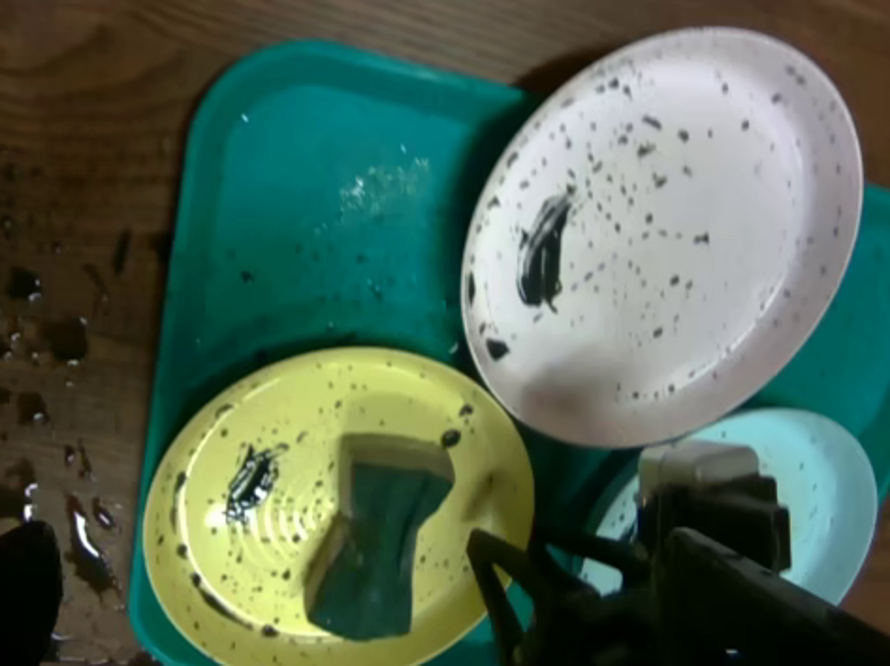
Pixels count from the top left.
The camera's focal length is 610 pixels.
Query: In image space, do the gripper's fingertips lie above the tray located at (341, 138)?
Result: no
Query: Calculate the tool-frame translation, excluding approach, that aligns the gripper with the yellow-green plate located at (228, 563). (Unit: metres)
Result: 0.064 metres left; 0.161 metres down
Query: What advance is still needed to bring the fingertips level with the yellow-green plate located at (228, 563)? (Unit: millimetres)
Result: 153 millimetres
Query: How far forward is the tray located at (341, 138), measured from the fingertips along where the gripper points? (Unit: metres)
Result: 0.194 metres
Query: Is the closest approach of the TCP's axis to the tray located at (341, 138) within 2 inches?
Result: yes
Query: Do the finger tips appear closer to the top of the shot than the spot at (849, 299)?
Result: no
